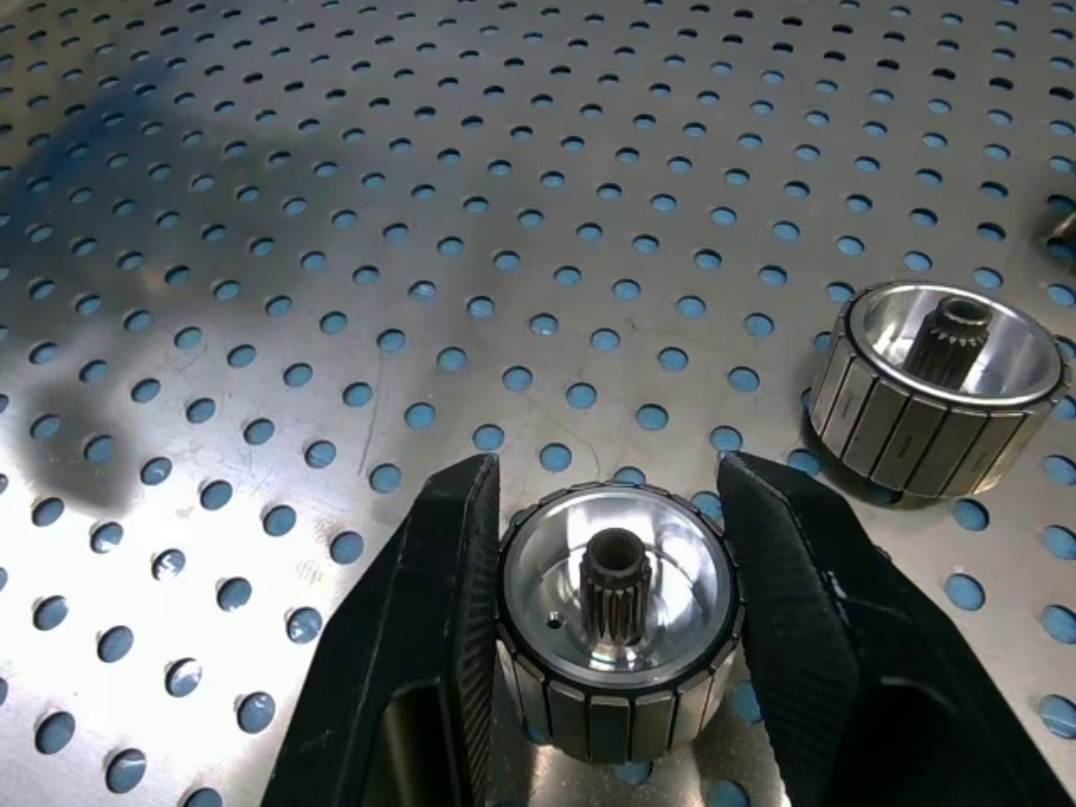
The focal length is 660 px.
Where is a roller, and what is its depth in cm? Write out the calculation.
Position in the image: (617, 632)
Edge pixels: (619, 485), (619, 762)
Size in the image = 762 - 485 = 277 px
Physical size: about 3.9 cm
Depth = focal length * physical size / size in the image = 660 * 3.9 / 277 = 9.3 cm
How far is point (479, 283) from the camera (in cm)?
16.8
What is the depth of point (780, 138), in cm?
19.1
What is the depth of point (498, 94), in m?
0.215
